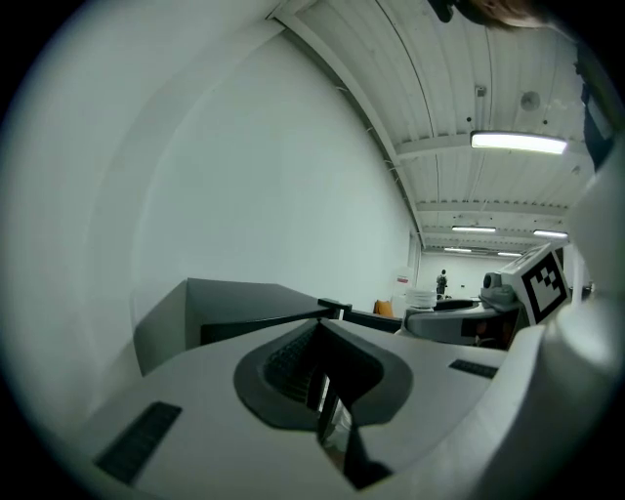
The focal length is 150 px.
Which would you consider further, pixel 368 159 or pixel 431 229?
pixel 431 229

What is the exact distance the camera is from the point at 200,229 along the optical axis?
0.423m

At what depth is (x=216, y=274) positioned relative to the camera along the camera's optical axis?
47.3cm

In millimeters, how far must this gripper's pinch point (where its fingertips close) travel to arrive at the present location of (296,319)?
232

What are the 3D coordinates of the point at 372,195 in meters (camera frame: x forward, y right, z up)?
(1.437, 0.595, 0.554)

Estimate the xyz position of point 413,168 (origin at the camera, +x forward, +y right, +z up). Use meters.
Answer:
(1.950, 1.578, 1.296)

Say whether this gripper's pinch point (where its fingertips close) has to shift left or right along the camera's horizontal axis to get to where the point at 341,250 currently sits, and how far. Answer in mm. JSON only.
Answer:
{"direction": "right", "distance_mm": 178}

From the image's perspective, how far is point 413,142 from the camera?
1.459 m

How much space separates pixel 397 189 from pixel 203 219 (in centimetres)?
273.0

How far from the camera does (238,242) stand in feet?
1.743

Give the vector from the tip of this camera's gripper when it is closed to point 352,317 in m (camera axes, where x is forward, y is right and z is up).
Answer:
(0.282, 0.096, -0.144)

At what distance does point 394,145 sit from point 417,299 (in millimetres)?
2301

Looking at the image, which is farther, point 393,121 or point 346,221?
point 393,121

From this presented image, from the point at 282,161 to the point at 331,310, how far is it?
0.675 m

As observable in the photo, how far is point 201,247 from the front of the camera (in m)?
0.431

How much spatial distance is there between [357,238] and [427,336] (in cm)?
115.6

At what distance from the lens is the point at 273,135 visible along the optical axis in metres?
0.585

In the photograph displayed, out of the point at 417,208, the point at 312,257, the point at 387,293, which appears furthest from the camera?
the point at 417,208

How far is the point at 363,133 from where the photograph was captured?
1286 millimetres

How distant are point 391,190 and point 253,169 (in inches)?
79.81

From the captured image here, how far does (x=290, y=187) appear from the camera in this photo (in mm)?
691

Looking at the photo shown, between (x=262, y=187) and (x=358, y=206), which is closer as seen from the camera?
(x=262, y=187)

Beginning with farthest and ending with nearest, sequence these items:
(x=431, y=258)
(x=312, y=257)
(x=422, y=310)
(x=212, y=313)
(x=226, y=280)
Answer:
(x=431, y=258) > (x=312, y=257) > (x=226, y=280) > (x=212, y=313) > (x=422, y=310)

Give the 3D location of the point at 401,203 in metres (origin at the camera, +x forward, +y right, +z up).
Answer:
(2.475, 1.615, 0.847)

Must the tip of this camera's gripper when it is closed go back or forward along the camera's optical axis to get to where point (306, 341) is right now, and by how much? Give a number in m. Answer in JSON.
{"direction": "back", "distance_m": 0.024}

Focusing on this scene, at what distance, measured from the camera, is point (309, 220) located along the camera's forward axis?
0.798 metres

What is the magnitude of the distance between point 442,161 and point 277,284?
2693 millimetres
